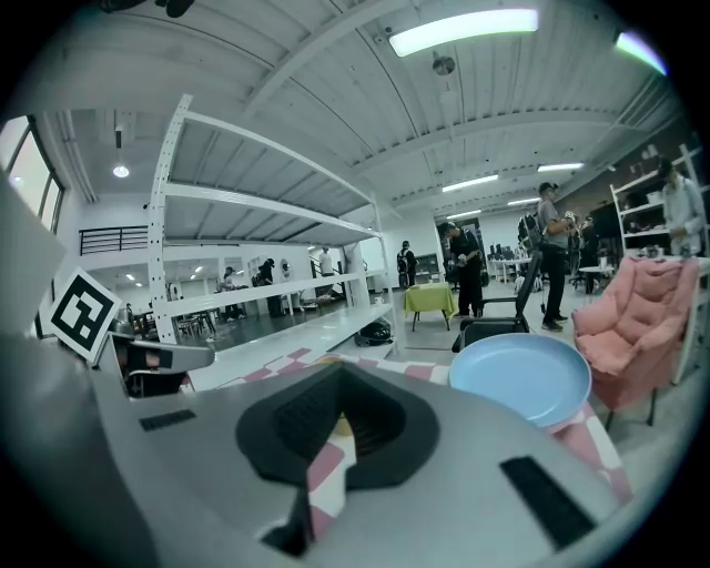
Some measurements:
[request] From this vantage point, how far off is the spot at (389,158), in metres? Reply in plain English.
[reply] Depth: 2.21 metres.
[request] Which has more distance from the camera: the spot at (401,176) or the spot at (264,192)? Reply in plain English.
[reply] The spot at (401,176).
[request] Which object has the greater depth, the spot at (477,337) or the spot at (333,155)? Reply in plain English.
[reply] The spot at (333,155) is the more distant one.
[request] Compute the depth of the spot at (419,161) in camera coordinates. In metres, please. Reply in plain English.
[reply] That's 2.54 metres.
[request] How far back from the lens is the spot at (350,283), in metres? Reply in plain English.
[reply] I'd say 2.30 metres.
